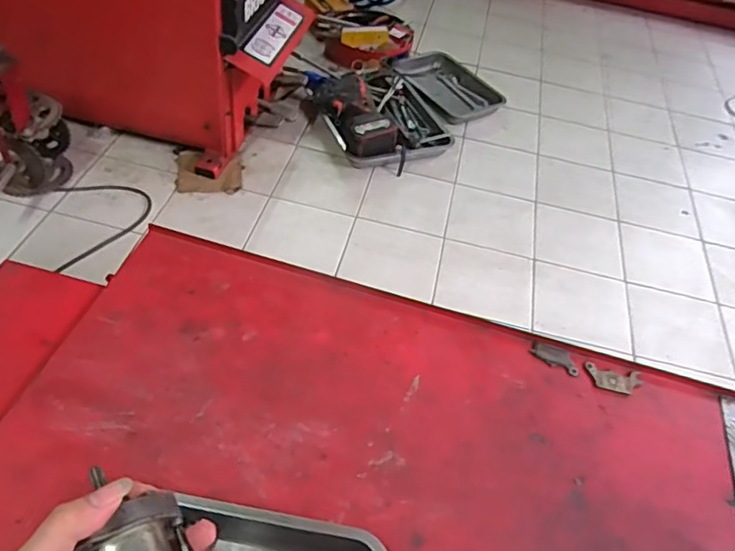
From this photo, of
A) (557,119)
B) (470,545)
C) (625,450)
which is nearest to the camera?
(470,545)

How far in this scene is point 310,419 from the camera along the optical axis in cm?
74.0

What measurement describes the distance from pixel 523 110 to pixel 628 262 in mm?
560

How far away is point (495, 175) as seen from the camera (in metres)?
1.41

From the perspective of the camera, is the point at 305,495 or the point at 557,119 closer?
the point at 305,495

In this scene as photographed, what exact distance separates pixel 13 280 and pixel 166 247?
0.22m

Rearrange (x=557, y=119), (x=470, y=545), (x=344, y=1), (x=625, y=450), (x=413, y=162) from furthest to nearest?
(x=344, y=1), (x=557, y=119), (x=413, y=162), (x=625, y=450), (x=470, y=545)

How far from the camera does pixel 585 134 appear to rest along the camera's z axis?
1.56 metres

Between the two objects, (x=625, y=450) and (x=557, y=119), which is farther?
(x=557, y=119)

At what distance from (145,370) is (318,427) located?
0.787 ft

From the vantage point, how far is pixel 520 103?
1.61m

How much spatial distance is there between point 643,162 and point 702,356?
1.971 ft

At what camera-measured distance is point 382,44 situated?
1599mm

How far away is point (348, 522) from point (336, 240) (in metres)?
0.65

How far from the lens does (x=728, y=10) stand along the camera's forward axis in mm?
2014

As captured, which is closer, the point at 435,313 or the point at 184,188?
the point at 435,313

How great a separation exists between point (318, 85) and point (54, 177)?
647mm

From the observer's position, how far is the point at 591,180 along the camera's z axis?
143.8 centimetres

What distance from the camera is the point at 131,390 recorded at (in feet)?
2.41

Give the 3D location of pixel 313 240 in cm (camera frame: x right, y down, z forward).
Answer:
(-11.1, -7.2, 120.1)

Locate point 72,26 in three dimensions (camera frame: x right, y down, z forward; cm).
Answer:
(-62.7, -52.9, 122.7)

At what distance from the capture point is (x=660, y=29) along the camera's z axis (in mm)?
2008

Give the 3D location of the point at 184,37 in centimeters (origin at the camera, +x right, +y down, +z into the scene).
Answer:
(-39.9, -51.8, 125.9)
